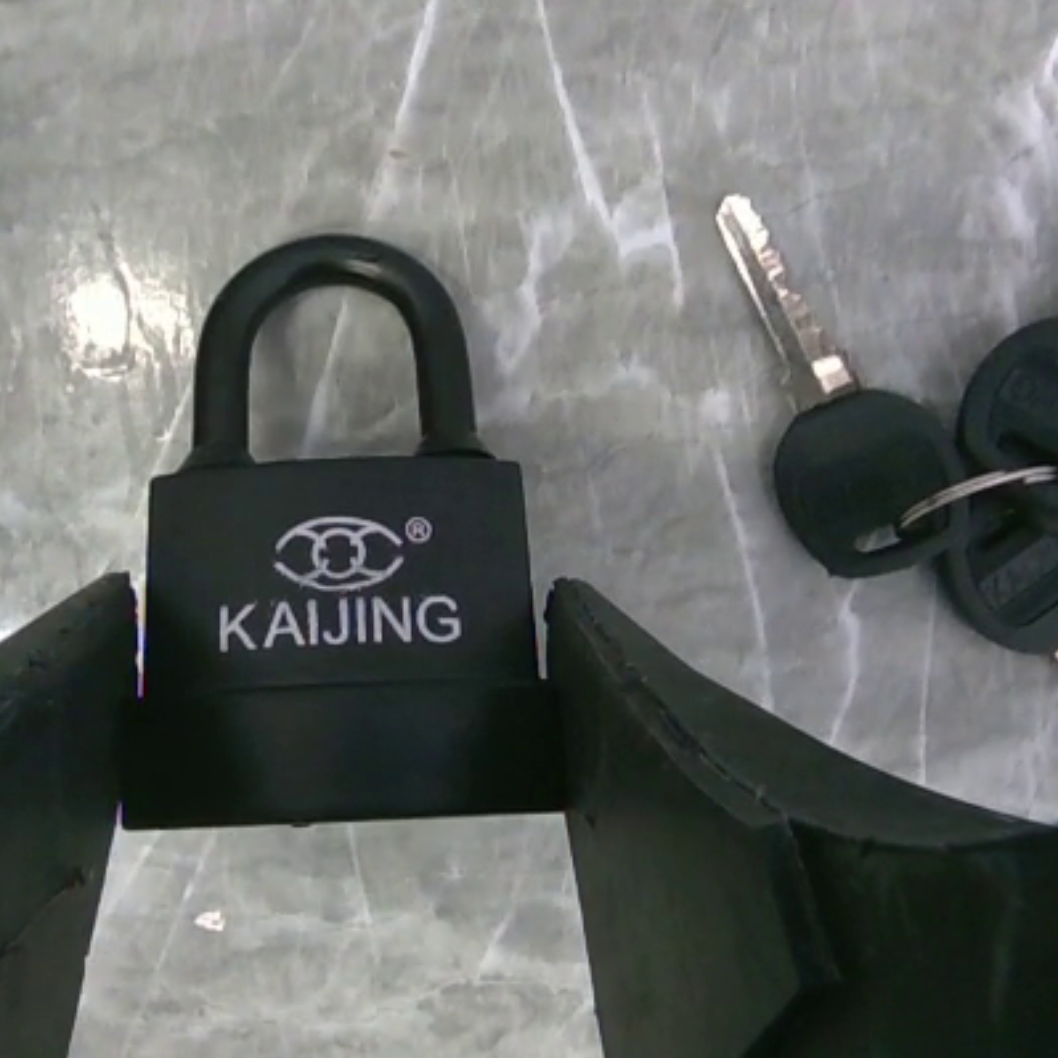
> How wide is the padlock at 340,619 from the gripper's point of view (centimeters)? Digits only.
5.0
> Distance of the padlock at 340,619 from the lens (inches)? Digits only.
5.2
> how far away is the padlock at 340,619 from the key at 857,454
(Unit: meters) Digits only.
0.088
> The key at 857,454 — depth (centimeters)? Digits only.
16.2
